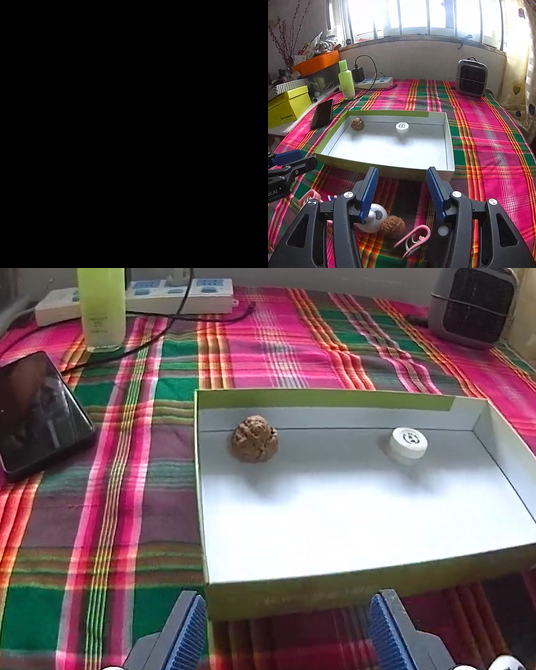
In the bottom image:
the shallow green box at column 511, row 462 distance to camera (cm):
27.8
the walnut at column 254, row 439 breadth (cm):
3.0
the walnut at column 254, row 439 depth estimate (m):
0.241
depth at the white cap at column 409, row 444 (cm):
26.3
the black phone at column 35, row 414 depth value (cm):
25.2
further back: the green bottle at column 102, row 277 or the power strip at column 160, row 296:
power strip
